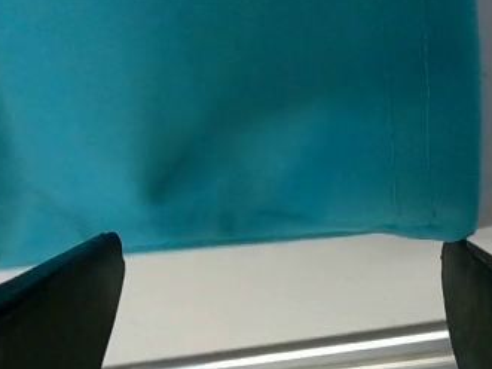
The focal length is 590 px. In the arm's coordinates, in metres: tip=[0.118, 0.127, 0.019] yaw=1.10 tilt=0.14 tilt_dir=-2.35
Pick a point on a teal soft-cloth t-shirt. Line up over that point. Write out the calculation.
Teal soft-cloth t-shirt: at (140, 33)
Where the gripper would land: (285, 223)
Error right in the image: about -0.029 m
Error up in the image: about 0.055 m
Image right, in the arm's axes = (cos(yaw), sin(yaw)) = (cos(1.10), sin(1.10)) = (0.454, 0.891)
Image up, in the arm's axes = (-sin(yaw), cos(yaw)) = (-0.891, 0.454)
Move = error right * image right + error up * image up = -0.029 * (0.454, 0.891) + 0.055 * (-0.891, 0.454) = (-0.062, -0.001) m
Goal = tip + move = (0.118, 0.127) + (-0.062, -0.001) = (0.056, 0.126) m
Distance to move = sqrt((-0.062)^2 + (-0.001)^2) = 0.062 m
Lined up before the move (within 0.02 m)? 0.062 >= 0.02, so no
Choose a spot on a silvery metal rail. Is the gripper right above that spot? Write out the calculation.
Silvery metal rail: at (274, 366)
Where the gripper would land: (285, 223)
Error right in the image: about -0.008 m
Error up in the image: about -0.096 m
Image right, in the arm's axes = (cos(yaw), sin(yaw)) = (cos(1.10), sin(1.10)) = (0.454, 0.891)
Image up, in the arm's axes = (-sin(yaw), cos(yaw)) = (-0.891, 0.454)
Move = error right * image right + error up * image up = -0.008 * (0.454, 0.891) + (-0.096) * (-0.891, 0.454) = (0.082, -0.051) m
Goal = tip + move = (0.118, 0.127) + (0.082, -0.051) = (0.200, 0.076) m
Distance to move = sqrt(0.082^2 + (-0.051)^2) = 0.097 m
Lined up (within 0.02 m)? 0.097 >= 0.02, so no
